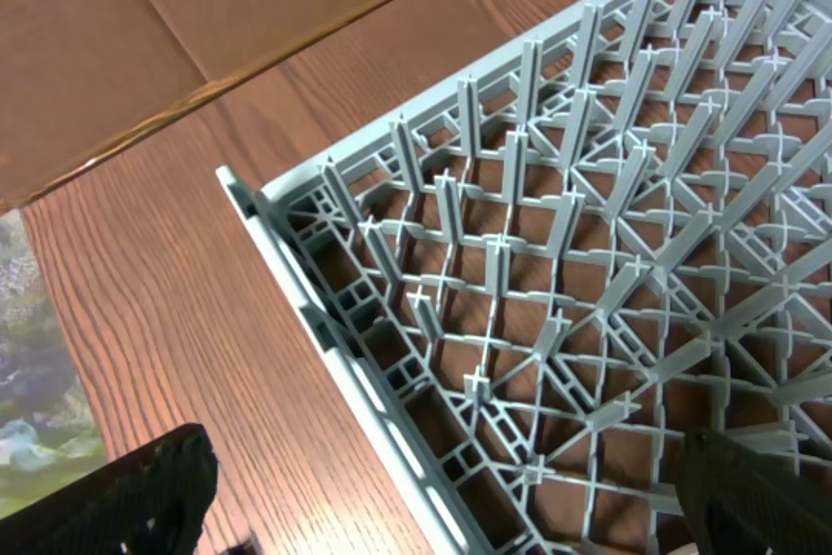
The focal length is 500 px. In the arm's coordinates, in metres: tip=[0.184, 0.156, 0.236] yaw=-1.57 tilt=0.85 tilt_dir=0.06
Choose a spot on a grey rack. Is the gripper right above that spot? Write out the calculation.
Grey rack: pixel (777, 221)
Where the gripper would land: (463, 476)
Error right in the image ≈ 0.224 m
Error up in the image ≈ 0.169 m
Image right, in the arm's axes = (cos(yaw), sin(yaw)) = (cos(-1.57), sin(-1.57)) = (0.001, -1.000)
Image up, in the arm's axes = (-sin(yaw), cos(yaw)) = (1.000, 0.001)
Move = error right × image right + error up × image up = 0.224 × (0.001, -1.000) + 0.169 × (1.000, 0.001) = (0.169, -0.224) m
New position = tip + move = (0.184, 0.156) + (0.169, -0.224) = (0.353, -0.068) m
Distance to move = √(0.169² + (-0.224)²) = 0.281 m
Lined up (within 0.02 m)? 0.281 ≥ 0.02, so no
